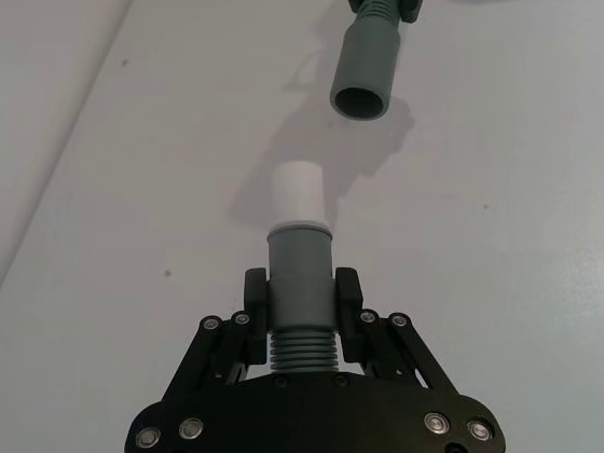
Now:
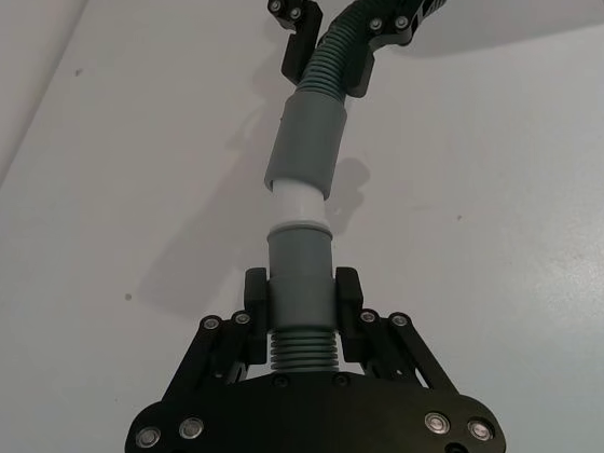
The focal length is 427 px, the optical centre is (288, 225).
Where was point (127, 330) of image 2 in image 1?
[164, 305]
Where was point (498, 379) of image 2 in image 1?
[515, 366]
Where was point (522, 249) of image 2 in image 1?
[548, 240]
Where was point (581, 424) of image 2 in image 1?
[598, 414]
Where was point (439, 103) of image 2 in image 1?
[470, 92]
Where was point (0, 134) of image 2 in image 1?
[53, 122]
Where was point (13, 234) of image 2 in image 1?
[64, 215]
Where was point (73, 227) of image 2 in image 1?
[117, 209]
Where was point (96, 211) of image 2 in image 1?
[138, 195]
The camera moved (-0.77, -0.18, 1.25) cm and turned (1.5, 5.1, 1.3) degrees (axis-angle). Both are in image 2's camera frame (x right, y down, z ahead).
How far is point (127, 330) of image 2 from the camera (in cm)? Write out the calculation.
Match in image 1: (164, 305)
Lens distortion: small
With the camera's turn undone = (164, 305) rotated by (-1.5, -5.1, -1.3) degrees = (123, 323)
Parallax in y = 323 - 330 = -7 px, too small to triangulate
Estimated depth: about 27.2 cm
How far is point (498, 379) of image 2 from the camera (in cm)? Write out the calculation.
Match in image 1: (515, 366)
Lens distortion: small
With the camera's turn undone = (515, 366) rotated by (-1.5, -5.1, -1.3) degrees = (473, 368)
Parallax in x = 473 - 498 = -25 px
Pixels from centre = 473 - 288 = 185 px
Depth = (focal length * move right - pixels from centre * move ahead) / parallax = (427 * (-0.77) - 185 * 1.25) / (-25) = (-328.79 - 231.25) / (-25) = -560.04 / (-25) = 22.4 cm
